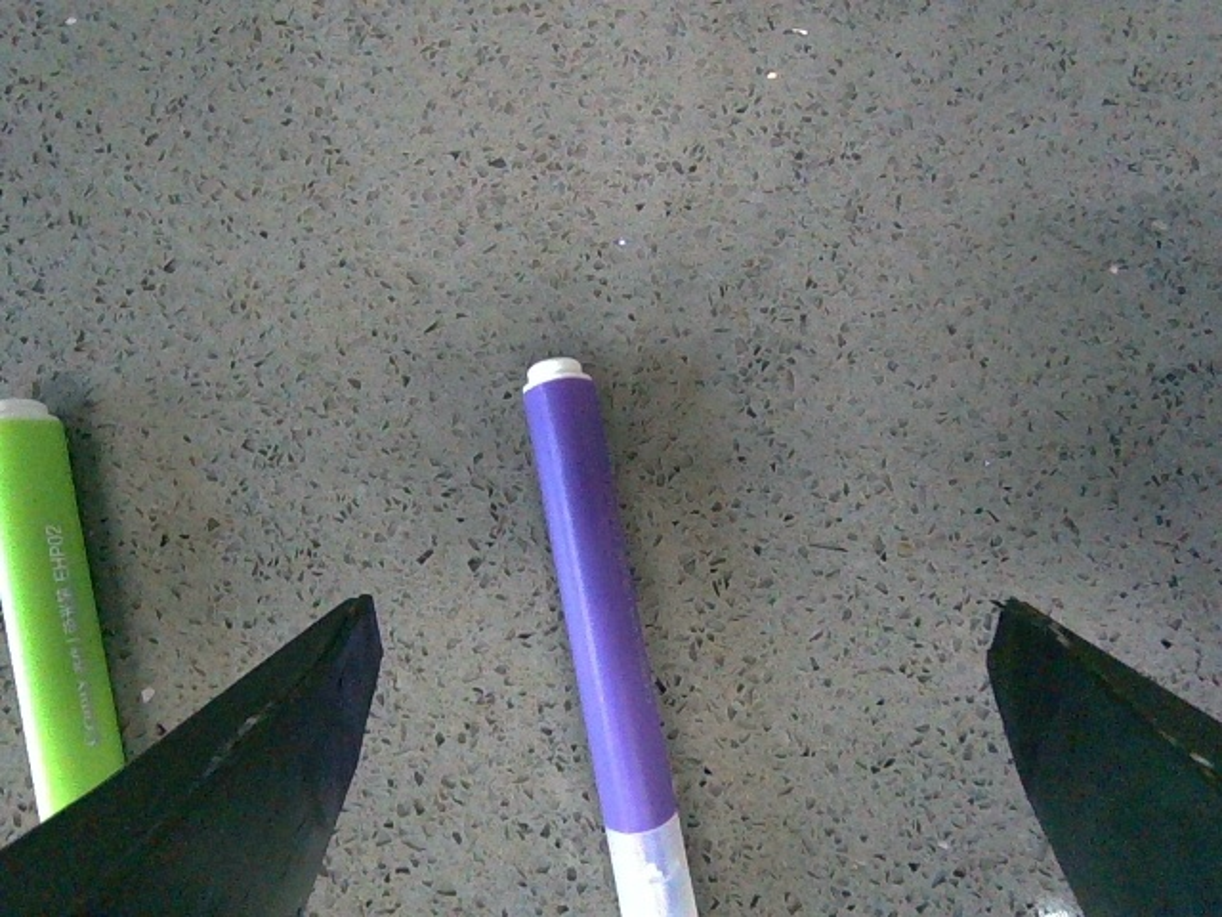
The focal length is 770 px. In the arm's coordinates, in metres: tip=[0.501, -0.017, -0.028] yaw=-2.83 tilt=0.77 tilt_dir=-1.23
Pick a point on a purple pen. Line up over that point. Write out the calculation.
Purple pen: pixel (602, 633)
Going straight down, the gripper lands at: (654, 641)
Error right in the image ≈ -0.010 m
Error up in the image ≈ 0.001 m
Image right, in the arm's axes = (cos(yaw), sin(yaw)) = (cos(-2.83), sin(-2.83)) = (-0.952, -0.307)
Image up, in the arm's axes = (-sin(yaw), cos(yaw)) = (0.307, -0.952)
Move = error right × image right + error up × image up = -0.010 × (-0.952, -0.307) + 0.001 × (0.307, -0.952) = (0.010, 0.002) m
Target = tip + move = (0.501, -0.017) + (0.010, 0.002) = (0.511, -0.015) m
Distance to move = √(0.010² + 0.002²) = 0.010 m
Lined up already (within 0.02 m)? 0.010 < 0.02, so yes
